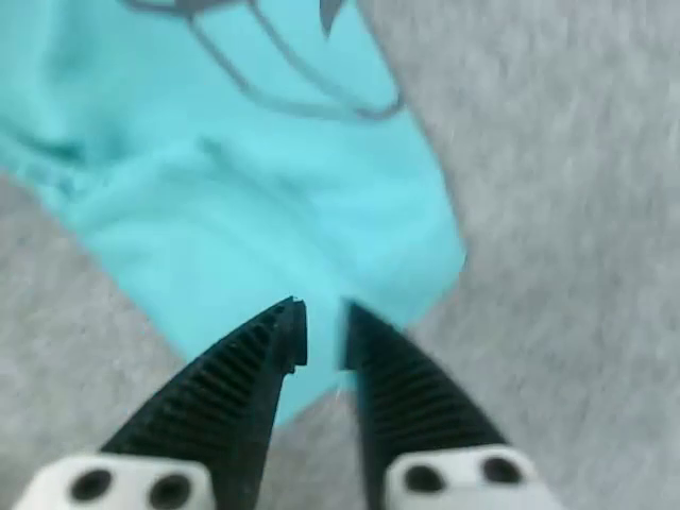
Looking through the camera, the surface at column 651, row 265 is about 224 millimeters away.
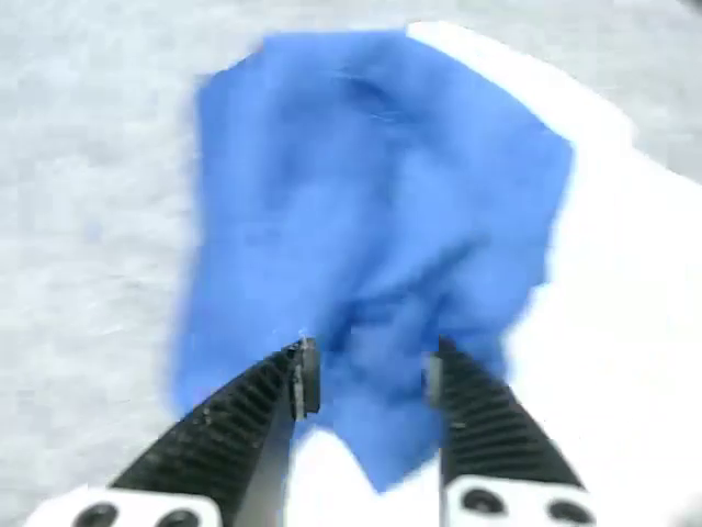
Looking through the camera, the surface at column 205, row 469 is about 85 millimeters away.
